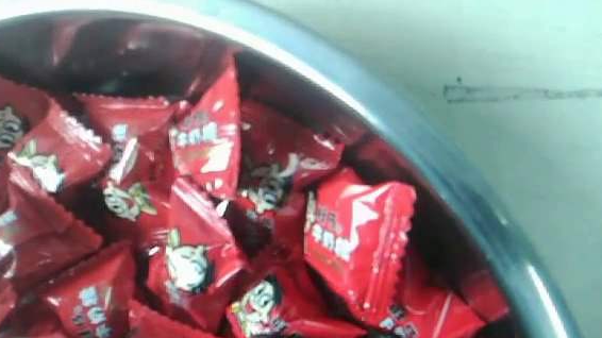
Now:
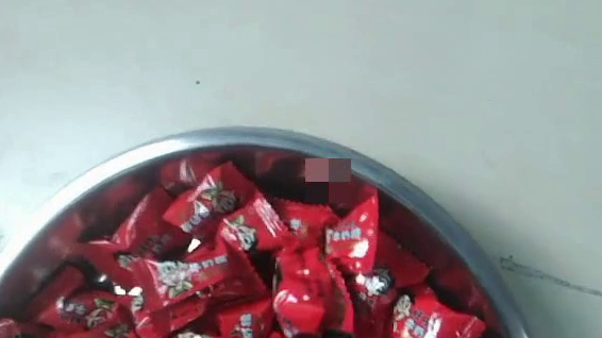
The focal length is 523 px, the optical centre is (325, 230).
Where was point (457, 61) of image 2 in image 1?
out of view
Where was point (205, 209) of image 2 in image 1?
out of view
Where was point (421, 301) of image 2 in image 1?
[326, 193]
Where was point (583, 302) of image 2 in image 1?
[589, 115]
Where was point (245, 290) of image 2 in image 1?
[70, 252]
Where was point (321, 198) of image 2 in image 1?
[144, 78]
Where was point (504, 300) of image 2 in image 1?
[438, 146]
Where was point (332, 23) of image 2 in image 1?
out of view
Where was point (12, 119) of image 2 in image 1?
out of view
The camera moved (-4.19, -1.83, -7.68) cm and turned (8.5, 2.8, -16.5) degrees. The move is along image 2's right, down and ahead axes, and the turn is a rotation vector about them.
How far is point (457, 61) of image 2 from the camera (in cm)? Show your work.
In image 1: out of view, so can't triangulate
Estimated depth ≈ 23.0 cm
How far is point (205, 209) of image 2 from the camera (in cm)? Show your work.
In image 1: out of view, so can't triangulate
Estimated depth ≈ 21.4 cm
